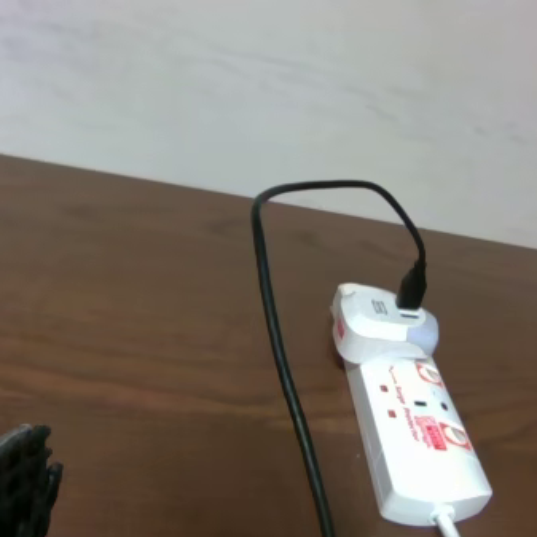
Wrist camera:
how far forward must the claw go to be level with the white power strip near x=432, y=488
139 millimeters

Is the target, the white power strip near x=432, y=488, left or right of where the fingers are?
right

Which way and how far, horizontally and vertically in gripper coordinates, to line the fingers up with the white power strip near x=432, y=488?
74 millimeters to the right, 147 millimeters down

